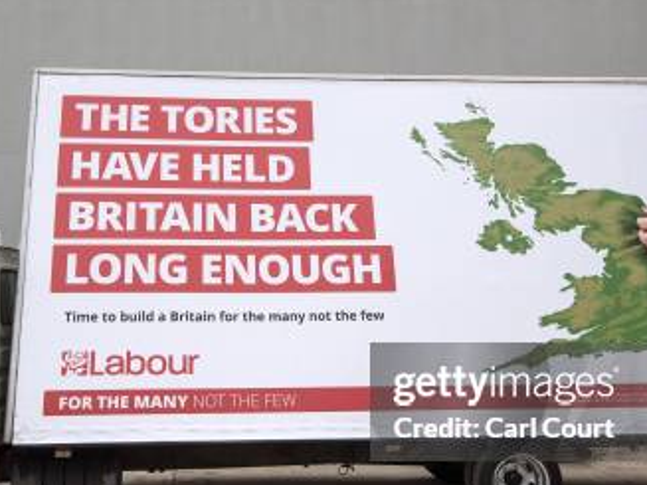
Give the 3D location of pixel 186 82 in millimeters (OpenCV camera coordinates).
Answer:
(-1133, -1326, 6902)

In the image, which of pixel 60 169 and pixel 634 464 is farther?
pixel 634 464

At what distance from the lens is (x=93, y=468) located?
6461 mm

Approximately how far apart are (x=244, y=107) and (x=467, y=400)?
295cm

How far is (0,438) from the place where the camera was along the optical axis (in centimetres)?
634

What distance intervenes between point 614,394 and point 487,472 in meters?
1.17

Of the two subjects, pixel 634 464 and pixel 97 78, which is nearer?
pixel 97 78

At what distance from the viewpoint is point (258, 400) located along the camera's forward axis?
631 centimetres

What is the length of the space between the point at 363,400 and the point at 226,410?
1.05 meters

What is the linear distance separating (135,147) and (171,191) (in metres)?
0.48

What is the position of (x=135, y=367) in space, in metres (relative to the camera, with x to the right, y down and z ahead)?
(-1.42, 0.94, 6.21)

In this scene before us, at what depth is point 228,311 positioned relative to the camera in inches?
252

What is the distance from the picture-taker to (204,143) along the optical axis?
6.75m

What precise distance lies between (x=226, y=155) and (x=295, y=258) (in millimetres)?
1016

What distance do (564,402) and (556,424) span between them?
180mm

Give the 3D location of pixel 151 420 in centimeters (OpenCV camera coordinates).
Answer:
(-129, 134, 618)

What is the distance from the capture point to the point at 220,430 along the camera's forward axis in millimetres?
6229

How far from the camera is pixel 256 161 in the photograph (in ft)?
22.1

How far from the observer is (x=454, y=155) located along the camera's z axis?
274 inches

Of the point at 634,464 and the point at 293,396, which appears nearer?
the point at 293,396

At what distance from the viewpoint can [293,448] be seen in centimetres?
655
